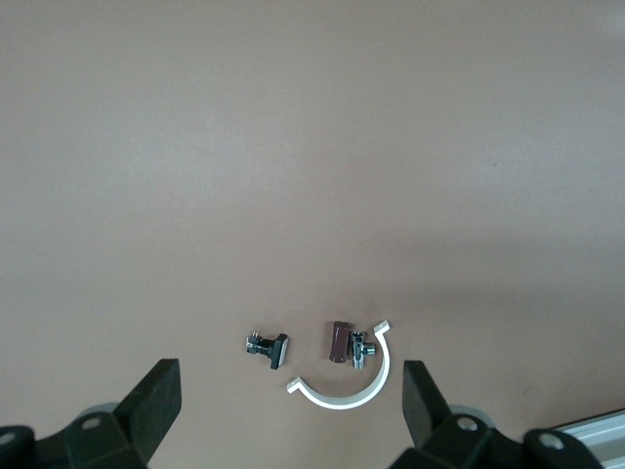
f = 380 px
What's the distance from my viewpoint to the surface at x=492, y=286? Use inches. 24.3 in from the camera.
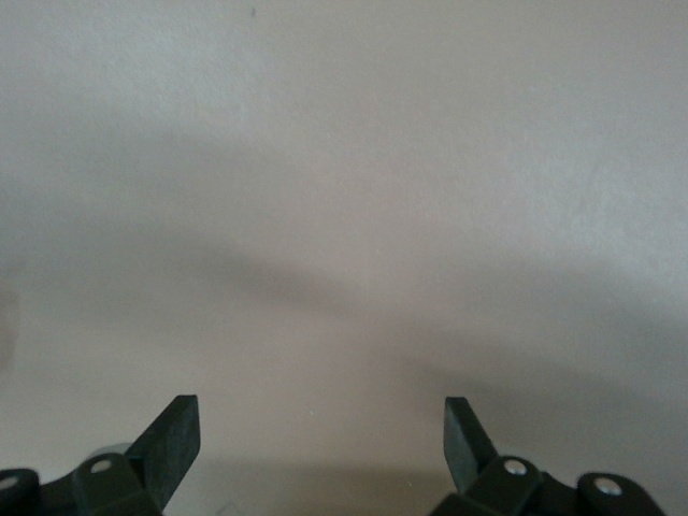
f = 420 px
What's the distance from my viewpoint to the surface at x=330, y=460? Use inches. 13.0 in from the camera.
